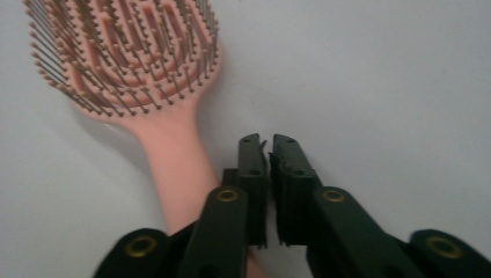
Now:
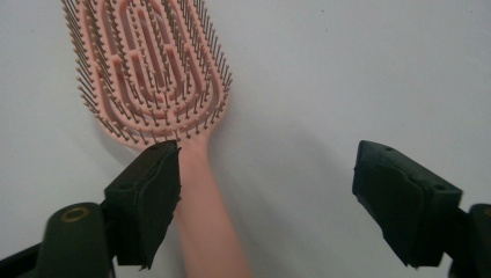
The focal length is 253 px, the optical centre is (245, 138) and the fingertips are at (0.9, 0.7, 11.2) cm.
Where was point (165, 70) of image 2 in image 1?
[140, 28]
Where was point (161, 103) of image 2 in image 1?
[138, 68]
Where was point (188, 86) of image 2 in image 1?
[168, 43]
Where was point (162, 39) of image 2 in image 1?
out of view
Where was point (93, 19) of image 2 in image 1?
out of view
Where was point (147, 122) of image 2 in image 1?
[122, 91]
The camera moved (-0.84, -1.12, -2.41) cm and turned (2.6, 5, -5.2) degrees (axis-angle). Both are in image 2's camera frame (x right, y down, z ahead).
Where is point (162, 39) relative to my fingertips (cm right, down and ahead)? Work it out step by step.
Same point in image 1: out of view, so can't triangulate
Depth by eye: about 14.6 cm
Right of the camera = (x - centre x) * depth / focal length = (162 - 245) * 14.6 / 253 = -4.8 cm
Down from the camera = (y - centre y) * depth / focal length = (39 - 138) * 14.6 / 253 = -5.7 cm
From the fingertips = (right, down, depth) - fingertips = (-4.8, -5.7, 14.6) - (0.9, 0.7, 11.2) = (-5.7, -6.4, 3.4) cm
Would closing now pinch that exact spot? no
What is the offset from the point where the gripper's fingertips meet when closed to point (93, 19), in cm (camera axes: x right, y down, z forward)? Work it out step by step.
Same point in image 1: out of view, so can't triangulate
Depth by eye: about 13.5 cm
Right of the camera: about -8.2 cm
Down from the camera: about -6.5 cm
From the fingertips = (right, down, depth) - fingertips = (-8.2, -6.5, 13.5) - (0.9, 0.7, 11.2) = (-9.1, -7.2, 2.3) cm
Would closing now pinch that exact spot? no
